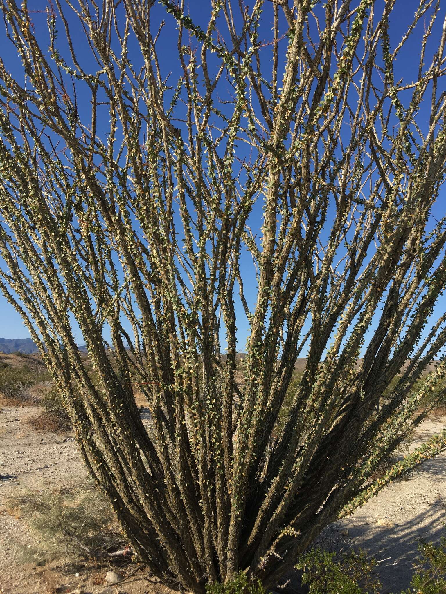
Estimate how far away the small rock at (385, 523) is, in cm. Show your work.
Edges: (376, 522), (395, 524)
Physical span ≈ 25.8 cm
Span in the image = sqrt((395 - 376)^2 + (524 - 522)^2) = 19 px
Focal length ≈ 390 px
Distance = focal length * physical span / span in the image = 390 * 25.8 / 19 = 529.6 cm
